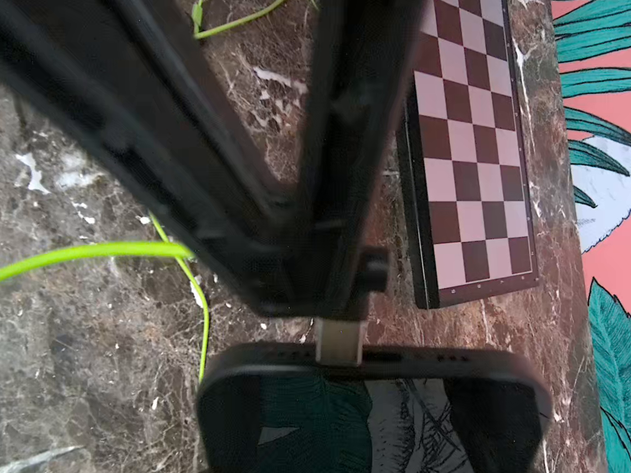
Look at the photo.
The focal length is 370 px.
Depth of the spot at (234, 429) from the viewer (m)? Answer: 0.070
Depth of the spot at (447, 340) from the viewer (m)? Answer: 0.313
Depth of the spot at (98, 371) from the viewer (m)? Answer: 0.199
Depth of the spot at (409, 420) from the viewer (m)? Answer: 0.065
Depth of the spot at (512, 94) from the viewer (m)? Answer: 0.353
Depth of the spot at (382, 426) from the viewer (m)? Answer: 0.066
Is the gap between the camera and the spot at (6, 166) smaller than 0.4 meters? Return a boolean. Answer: True
